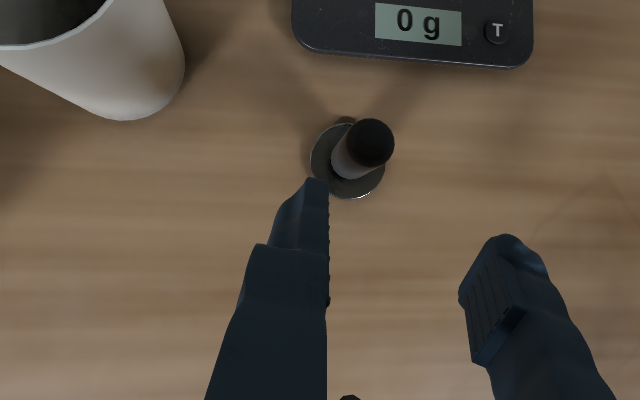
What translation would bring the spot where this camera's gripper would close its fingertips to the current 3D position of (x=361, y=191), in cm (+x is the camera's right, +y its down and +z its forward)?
(2.7, -1.2, 8.2)

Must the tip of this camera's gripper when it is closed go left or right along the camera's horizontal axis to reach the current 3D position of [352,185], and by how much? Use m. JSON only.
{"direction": "right", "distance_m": 0.021}

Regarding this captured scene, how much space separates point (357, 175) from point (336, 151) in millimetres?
19

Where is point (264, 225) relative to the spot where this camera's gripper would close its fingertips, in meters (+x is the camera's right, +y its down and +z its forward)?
(-0.037, 0.010, 0.081)

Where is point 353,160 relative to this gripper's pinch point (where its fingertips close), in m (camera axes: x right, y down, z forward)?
(0.017, -0.026, 0.029)

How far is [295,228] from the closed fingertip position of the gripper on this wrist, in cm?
4.1

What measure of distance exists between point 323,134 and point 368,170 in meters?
0.055

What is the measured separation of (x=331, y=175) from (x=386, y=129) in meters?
0.062

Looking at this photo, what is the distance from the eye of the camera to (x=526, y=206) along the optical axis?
25.7 centimetres

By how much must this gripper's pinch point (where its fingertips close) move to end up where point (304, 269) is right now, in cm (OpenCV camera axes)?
(-0.4, 1.1, -6.3)

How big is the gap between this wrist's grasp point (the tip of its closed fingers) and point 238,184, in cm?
9.8

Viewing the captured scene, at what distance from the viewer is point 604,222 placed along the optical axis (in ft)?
0.867

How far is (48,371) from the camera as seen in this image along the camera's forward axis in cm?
20.9

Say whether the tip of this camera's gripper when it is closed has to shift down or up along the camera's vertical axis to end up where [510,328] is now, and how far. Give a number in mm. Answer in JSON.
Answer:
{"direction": "down", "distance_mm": 34}

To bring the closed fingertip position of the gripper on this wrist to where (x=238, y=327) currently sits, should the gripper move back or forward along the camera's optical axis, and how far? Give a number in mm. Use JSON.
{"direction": "back", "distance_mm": 83}

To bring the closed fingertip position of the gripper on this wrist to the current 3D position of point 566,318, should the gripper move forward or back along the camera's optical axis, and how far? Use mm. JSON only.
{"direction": "back", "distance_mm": 44}

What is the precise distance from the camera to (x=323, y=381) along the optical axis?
0.205 ft

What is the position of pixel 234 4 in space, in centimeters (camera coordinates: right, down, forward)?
(-5.8, -13.2, 23.8)

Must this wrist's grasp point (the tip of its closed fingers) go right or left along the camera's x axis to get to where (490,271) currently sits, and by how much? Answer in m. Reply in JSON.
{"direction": "right", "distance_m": 0.063}

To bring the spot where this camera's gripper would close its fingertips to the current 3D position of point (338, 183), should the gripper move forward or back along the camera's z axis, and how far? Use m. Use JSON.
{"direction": "forward", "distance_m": 0.081}
